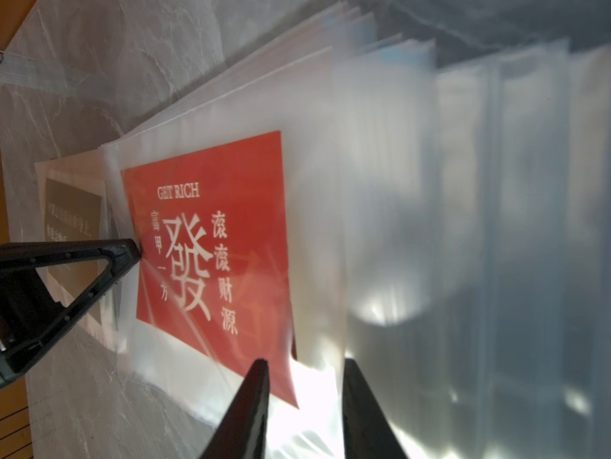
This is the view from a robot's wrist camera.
In the pointing direction, the distance still to close between the jaws and the red card is 5.6 cm.
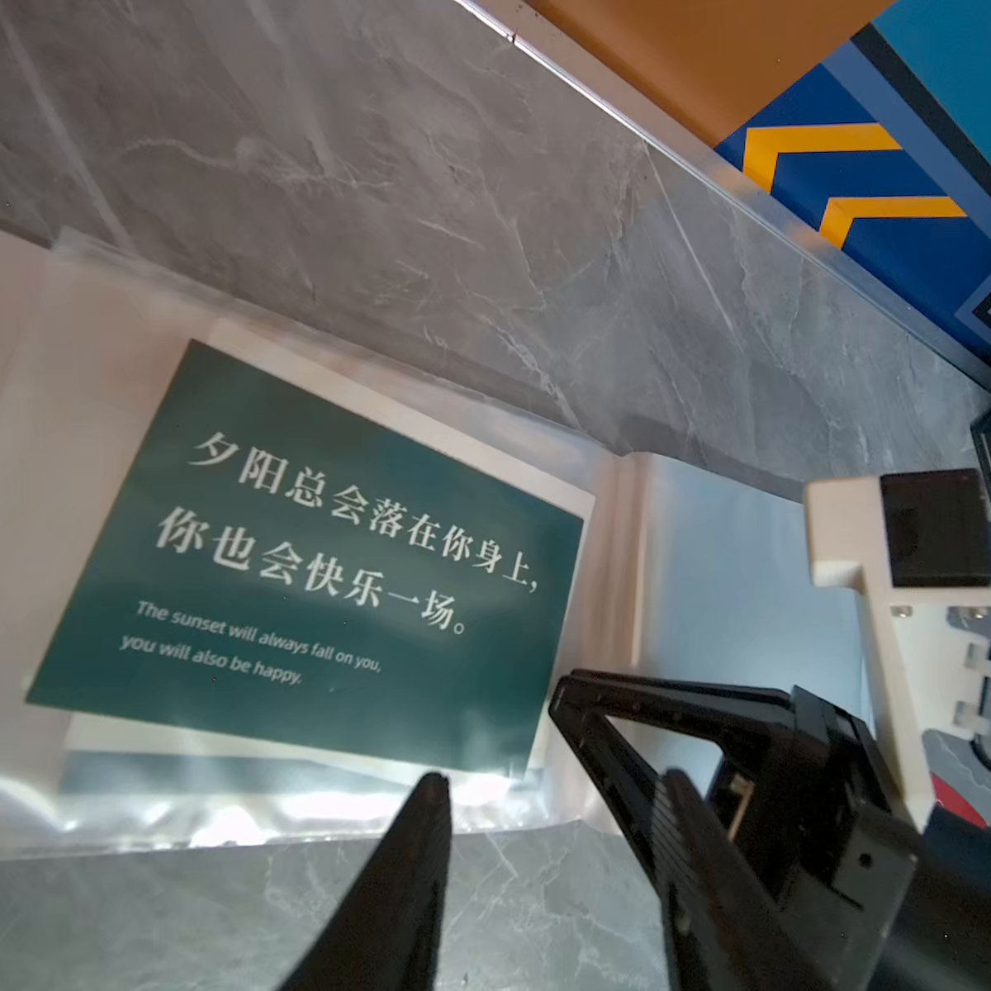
In the pointing direction, the distance still to close between the jaws and the green card is 7.4 cm.
